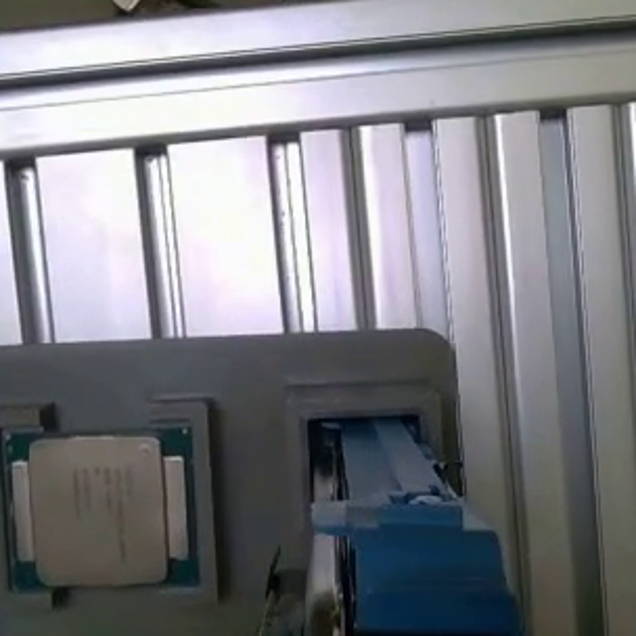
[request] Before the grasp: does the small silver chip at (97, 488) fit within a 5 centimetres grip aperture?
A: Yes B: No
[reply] A: Yes
